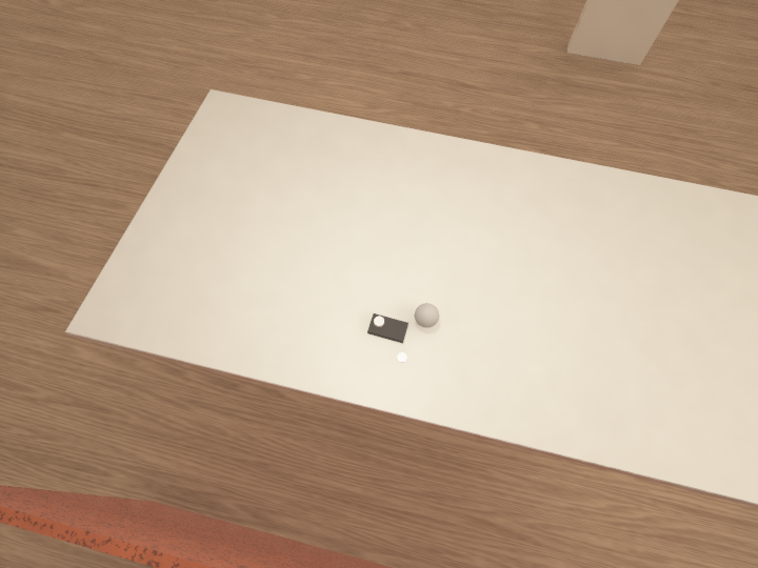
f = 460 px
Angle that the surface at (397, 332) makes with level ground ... 1°
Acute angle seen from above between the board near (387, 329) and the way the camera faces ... 77°
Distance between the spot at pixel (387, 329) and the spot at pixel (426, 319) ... 94mm
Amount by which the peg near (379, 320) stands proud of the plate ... 9mm
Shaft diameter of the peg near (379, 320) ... 24mm
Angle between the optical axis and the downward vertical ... 28°
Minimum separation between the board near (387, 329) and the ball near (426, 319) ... 17mm
